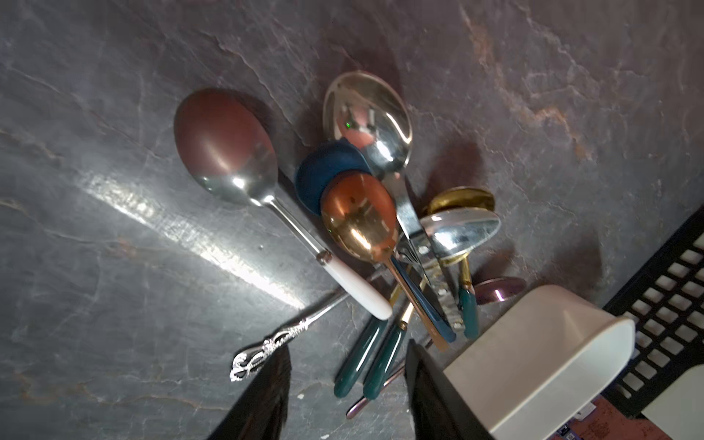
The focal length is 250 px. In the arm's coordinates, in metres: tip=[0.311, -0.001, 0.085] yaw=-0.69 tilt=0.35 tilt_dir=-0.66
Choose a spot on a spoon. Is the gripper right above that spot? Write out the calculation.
Spoon: at (223, 142)
Where the gripper would land: (310, 252)
Gap right in the image ≈ -0.034 m
Gap up in the image ≈ 0.069 m
Image right, in the arm's axes = (cos(yaw), sin(yaw)) = (cos(-0.69), sin(-0.69)) = (0.771, -0.637)
Image up, in the arm's axes = (-sin(yaw), cos(yaw)) = (0.637, 0.771)
Move = gap right × image right + gap up × image up = -0.034 × (0.771, -0.637) + 0.069 × (0.637, 0.771) = (0.018, 0.075) m
New position = tip + move = (0.311, -0.001) + (0.018, 0.075) = (0.329, 0.074) m
Distance to move = √(0.018² + 0.075²) = 0.077 m
Lined up (within 0.02 m)? 0.077 ≥ 0.02, so no
